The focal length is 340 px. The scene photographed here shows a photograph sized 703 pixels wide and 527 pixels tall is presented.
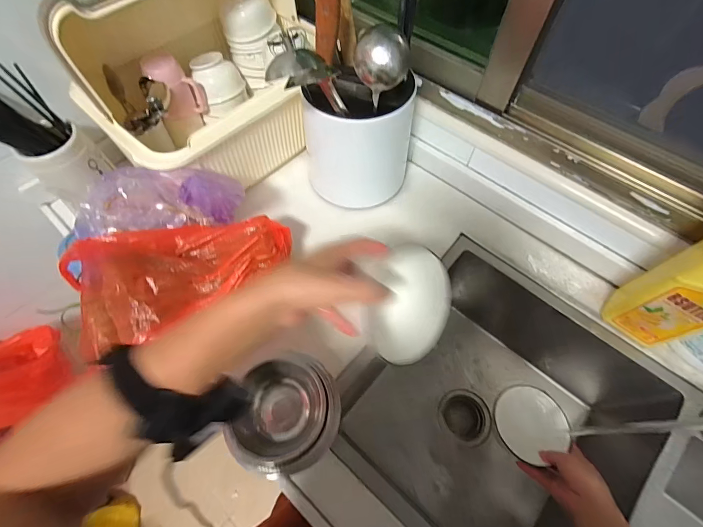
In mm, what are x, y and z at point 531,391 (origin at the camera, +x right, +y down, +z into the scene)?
(285, 204, 536)

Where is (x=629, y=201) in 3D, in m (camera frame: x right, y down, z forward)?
(0.424, -0.094, 0.514)

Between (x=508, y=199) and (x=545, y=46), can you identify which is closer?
(x=545, y=46)

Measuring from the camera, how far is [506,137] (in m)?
0.581

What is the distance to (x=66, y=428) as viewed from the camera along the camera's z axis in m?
0.243

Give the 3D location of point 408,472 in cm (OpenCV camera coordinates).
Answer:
(10.8, 39.6, 64.0)

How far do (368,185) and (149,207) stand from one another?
1.227 feet

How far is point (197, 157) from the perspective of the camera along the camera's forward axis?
523 mm

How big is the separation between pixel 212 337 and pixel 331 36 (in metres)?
0.427

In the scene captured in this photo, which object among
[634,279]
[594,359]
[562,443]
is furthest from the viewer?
[594,359]

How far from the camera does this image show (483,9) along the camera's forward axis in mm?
631

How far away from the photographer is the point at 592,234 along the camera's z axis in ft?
1.884

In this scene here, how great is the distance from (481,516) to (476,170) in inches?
24.83

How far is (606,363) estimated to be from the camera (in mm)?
641

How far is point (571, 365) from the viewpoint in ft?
2.273

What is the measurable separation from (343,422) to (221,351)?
50.1 cm

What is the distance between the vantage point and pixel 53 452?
23.2cm

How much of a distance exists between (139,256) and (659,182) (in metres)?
0.785

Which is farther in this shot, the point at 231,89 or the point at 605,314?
the point at 231,89

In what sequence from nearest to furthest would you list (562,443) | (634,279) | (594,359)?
(562,443)
(634,279)
(594,359)

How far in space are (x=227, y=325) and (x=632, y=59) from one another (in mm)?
676

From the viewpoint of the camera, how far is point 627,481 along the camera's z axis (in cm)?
57.8

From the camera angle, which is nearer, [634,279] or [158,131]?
[634,279]
